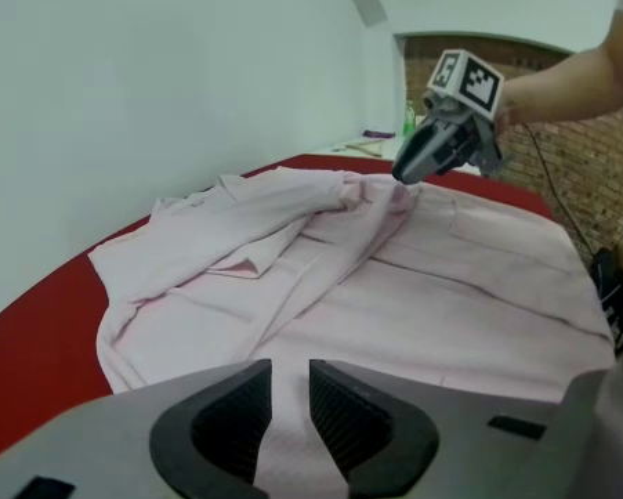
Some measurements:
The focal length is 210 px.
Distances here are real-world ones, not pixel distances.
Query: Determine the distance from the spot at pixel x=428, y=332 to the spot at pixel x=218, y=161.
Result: 620 mm
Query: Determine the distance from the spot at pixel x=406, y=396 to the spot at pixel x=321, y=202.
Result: 288 mm
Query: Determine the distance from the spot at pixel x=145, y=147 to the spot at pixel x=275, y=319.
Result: 509 mm
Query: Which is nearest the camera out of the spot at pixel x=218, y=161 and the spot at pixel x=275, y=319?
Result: the spot at pixel x=275, y=319
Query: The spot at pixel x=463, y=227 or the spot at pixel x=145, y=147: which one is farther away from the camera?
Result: the spot at pixel x=145, y=147
